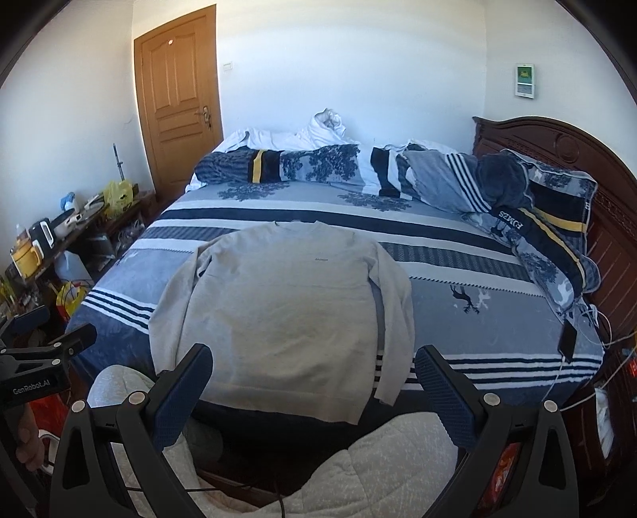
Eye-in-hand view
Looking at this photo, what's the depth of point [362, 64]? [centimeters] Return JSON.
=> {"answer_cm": 137.6}
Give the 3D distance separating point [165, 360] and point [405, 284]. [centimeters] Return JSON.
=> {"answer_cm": 57.2}
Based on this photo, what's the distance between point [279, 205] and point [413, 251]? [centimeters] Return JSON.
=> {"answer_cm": 56.2}
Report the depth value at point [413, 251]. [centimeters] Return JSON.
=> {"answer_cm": 73.7}
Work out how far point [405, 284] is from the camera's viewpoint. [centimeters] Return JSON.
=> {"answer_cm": 56.6}
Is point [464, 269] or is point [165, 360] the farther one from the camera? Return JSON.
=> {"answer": "point [464, 269]"}
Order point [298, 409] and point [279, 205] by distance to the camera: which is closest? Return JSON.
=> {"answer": "point [298, 409]"}
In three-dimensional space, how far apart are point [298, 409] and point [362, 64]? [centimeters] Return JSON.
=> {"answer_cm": 215.7}
